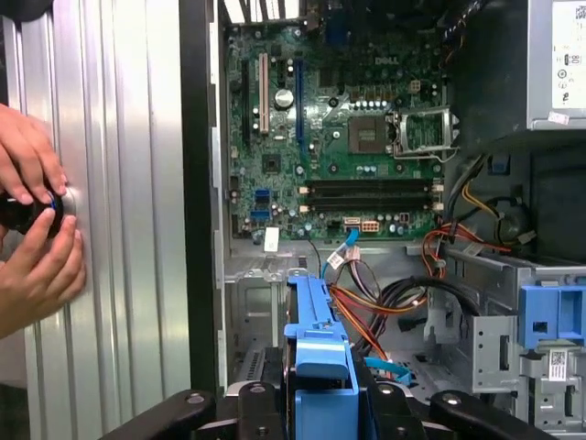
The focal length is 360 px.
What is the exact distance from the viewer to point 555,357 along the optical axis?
277mm

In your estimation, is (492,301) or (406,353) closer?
(492,301)

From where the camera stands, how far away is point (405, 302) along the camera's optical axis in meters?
0.416

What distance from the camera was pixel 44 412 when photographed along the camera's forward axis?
45.5 cm

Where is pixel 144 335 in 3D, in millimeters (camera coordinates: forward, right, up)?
(451, -186, -138)

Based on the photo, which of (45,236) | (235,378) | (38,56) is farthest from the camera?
(38,56)

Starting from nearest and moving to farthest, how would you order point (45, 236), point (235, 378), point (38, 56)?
point (235, 378) → point (45, 236) → point (38, 56)

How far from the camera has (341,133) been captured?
415 mm

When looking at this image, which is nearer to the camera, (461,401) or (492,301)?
(461,401)

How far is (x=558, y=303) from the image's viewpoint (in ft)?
0.871

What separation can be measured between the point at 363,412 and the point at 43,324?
1.569ft

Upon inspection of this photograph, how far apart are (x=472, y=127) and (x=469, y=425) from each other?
329 mm

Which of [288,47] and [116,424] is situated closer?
[288,47]

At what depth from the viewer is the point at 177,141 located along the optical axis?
438 millimetres

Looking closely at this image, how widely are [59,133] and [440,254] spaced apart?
1.562ft

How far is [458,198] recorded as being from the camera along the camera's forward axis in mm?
425

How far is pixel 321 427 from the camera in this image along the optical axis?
11.5 centimetres

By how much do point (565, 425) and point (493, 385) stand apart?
2.58 inches

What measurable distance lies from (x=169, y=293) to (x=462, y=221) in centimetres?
36.5

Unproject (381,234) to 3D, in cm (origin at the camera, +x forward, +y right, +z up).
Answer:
(42.1, 10.3, -1.1)

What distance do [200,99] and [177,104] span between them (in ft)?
0.642

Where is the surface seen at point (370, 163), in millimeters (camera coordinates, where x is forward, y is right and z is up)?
(417, 89, 70)

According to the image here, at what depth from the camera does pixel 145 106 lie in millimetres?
436
